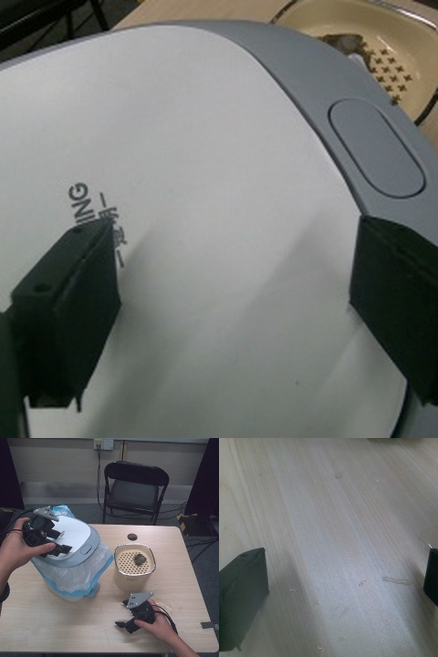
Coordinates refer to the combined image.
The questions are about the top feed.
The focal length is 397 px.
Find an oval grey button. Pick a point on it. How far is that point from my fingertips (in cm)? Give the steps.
Where the fingertips would meet: at (233, 241), depth ≈ 11.2 cm
Oval grey button: at (376, 145), depth ≈ 12.9 cm
Ahead = object depth - fingertip depth = 12.9 - 11.2 = 1.7 cm
Right of the fingertips ≈ 4.9 cm
Down from the fingertips ≈ -3.1 cm
Distance = √(ahead² + right² + down²) = √(1.7² + 4.9² + (-3.1)²) = 6.0 cm
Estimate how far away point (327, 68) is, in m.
0.146
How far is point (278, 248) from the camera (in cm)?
9.5
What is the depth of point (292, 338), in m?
0.087
